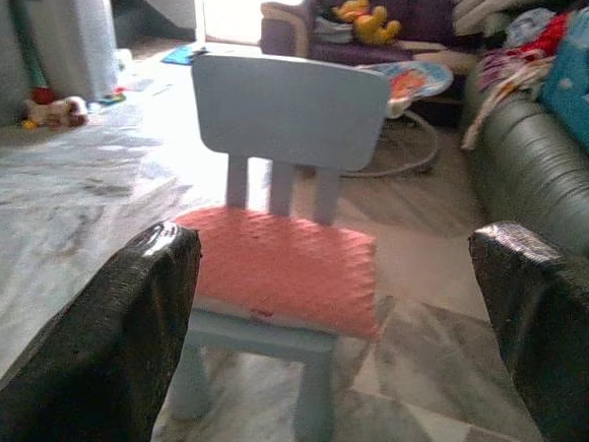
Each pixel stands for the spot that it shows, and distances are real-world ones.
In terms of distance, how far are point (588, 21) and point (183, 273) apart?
1309 mm

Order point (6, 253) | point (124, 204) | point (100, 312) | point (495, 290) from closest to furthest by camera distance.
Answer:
point (100, 312) < point (495, 290) < point (6, 253) < point (124, 204)

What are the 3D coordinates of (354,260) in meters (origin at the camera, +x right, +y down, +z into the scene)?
(0.109, 0.070, 0.732)

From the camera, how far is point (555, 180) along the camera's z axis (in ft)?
3.033

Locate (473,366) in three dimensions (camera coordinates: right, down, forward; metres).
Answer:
(0.432, 0.348, 0.985)

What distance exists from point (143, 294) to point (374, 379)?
3.173ft

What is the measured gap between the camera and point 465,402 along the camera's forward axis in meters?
0.915

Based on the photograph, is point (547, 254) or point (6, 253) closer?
point (547, 254)

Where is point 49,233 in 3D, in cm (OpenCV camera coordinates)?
(-74.0, 3.6, 127.1)

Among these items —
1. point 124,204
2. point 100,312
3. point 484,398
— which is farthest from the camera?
point 124,204

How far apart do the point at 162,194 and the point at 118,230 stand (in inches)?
8.58

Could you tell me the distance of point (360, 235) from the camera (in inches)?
31.83

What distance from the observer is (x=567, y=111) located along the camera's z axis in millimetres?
1061

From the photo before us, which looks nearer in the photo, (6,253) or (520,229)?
(520,229)

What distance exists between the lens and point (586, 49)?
3.292ft

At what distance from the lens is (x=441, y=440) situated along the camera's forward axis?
851mm

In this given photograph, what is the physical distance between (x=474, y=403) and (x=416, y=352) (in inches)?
6.41

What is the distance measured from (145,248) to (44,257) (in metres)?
1.301

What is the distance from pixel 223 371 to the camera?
37.10 inches

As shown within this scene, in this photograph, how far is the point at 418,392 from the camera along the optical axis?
0.929m

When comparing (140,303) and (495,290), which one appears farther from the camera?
(495,290)

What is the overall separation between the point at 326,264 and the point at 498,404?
1.827ft

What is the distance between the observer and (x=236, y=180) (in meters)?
0.833
